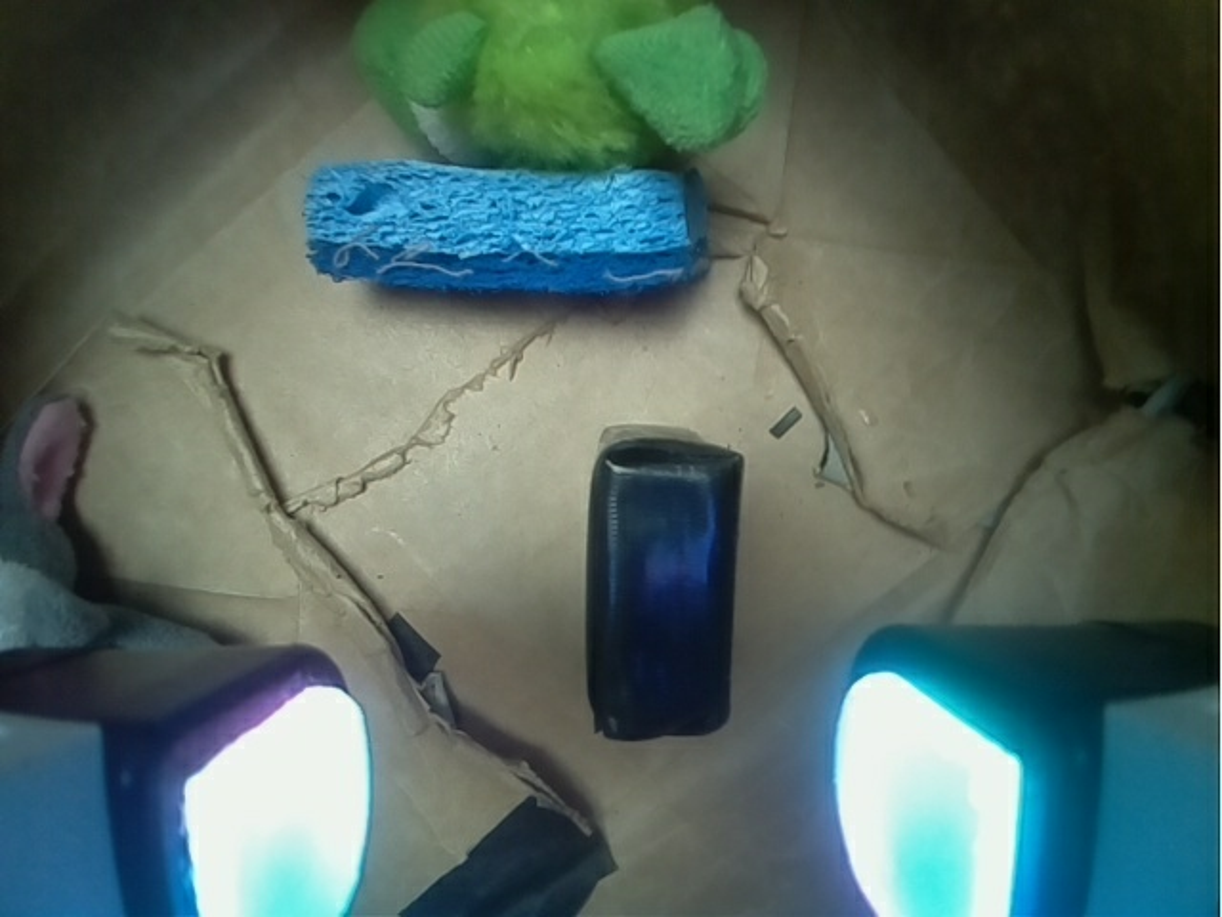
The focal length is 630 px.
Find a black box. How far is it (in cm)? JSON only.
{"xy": [663, 583], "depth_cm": 9.7}
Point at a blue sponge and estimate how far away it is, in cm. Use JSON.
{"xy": [506, 228], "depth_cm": 10.6}
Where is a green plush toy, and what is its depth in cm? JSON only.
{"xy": [564, 65], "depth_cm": 8.5}
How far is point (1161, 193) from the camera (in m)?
0.102
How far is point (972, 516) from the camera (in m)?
0.132
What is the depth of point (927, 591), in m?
0.134
